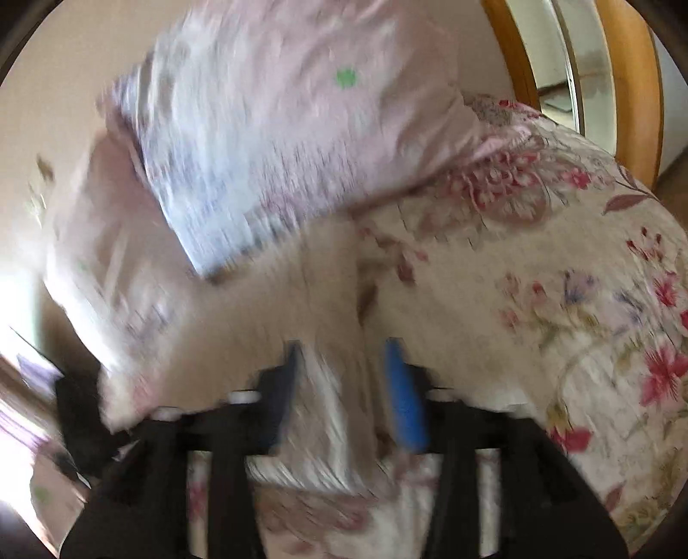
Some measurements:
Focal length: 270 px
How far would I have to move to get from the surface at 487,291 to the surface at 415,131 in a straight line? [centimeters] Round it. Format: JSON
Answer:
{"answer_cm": 16}
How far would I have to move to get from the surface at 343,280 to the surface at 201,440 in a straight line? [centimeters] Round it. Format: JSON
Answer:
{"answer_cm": 17}
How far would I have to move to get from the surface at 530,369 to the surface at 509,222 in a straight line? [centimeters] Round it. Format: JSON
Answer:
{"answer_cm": 12}
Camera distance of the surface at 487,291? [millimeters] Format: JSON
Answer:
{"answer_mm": 156}
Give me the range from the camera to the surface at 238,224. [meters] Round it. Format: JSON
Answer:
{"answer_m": 0.28}
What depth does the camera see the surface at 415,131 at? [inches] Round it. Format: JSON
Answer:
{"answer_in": 8}
